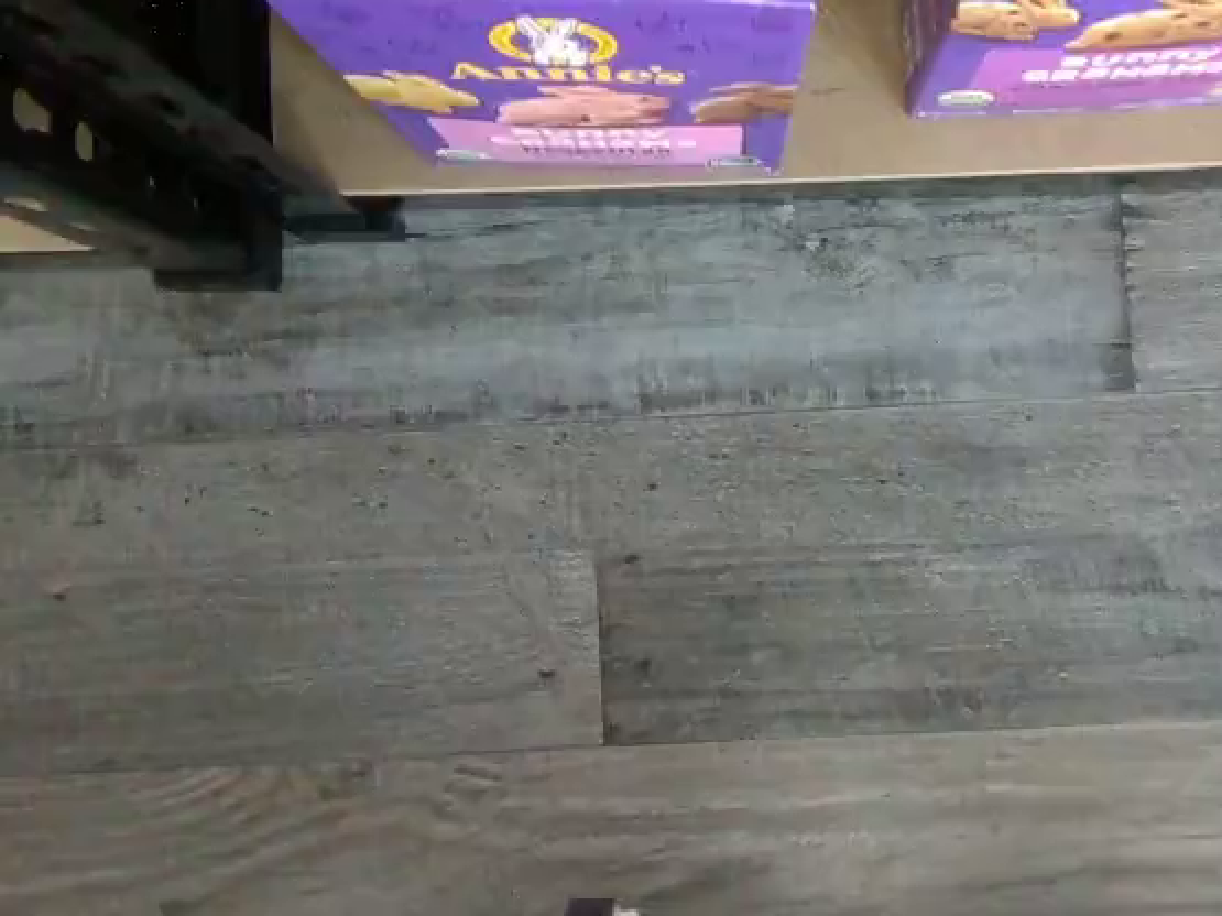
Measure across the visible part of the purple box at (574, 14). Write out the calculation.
Actual span: about 13.5 cm
Endpoints: (280, 14), (813, 14)
Span in the image = 813 - 280 = 533 px
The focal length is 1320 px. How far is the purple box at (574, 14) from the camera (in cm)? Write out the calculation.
Depth = focal length * actual span / span in the image = 1320 * 13.5 / 533 = 33.4 cm
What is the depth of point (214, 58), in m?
0.468
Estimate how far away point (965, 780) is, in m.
0.572
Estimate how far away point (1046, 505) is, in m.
0.580
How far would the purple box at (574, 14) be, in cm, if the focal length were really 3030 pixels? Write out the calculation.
Depth = focal length * actual span / span in the image = 3030 * 13.5 / 533 = 76.7 cm
